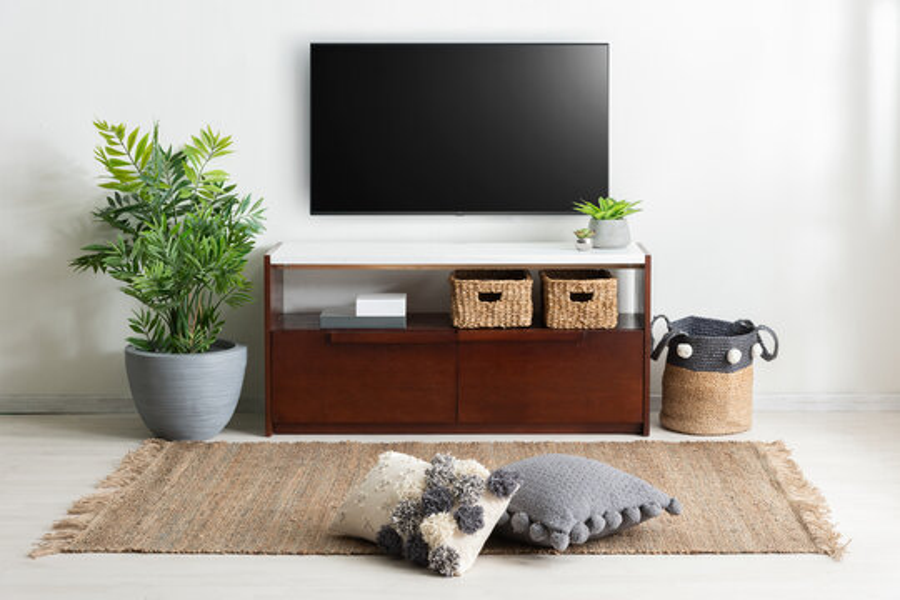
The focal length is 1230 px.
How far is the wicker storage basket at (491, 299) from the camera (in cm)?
454.3
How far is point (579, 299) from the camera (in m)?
4.54
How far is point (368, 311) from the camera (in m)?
4.57
